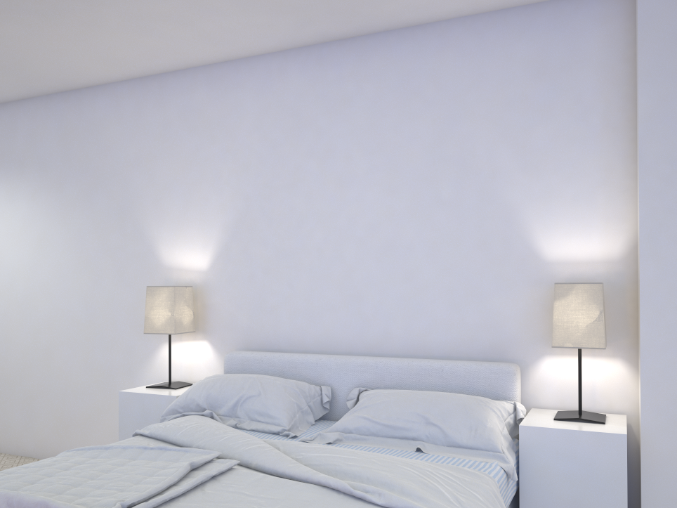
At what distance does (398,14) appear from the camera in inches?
122

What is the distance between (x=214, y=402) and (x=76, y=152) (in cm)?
216

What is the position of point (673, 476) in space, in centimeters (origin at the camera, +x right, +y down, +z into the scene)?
(130, 86, 237)

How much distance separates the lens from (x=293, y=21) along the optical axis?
3176mm

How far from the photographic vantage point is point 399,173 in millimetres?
3227

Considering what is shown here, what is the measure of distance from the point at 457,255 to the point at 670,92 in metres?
1.13

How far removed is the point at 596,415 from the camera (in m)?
2.64

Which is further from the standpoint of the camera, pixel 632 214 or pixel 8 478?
pixel 632 214

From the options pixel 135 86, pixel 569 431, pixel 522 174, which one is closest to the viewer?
pixel 569 431

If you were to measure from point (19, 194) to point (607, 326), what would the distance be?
3.88 m

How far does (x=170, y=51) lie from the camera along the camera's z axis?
3562 millimetres

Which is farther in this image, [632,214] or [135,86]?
[135,86]

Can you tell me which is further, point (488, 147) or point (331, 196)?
point (331, 196)

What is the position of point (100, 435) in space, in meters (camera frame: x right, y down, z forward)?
(-1.55, 1.18, 3.99)

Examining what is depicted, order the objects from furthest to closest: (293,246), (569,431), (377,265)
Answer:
(293,246) → (377,265) → (569,431)

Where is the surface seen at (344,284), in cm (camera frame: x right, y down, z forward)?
(3, 17, 332)

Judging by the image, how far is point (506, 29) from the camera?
3037mm

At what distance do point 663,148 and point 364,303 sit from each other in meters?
1.55

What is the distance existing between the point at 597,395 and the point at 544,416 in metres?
0.29

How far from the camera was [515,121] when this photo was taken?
300 centimetres

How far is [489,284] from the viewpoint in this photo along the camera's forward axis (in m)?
3.00

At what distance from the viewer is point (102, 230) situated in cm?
406

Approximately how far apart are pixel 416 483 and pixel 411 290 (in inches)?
53.5
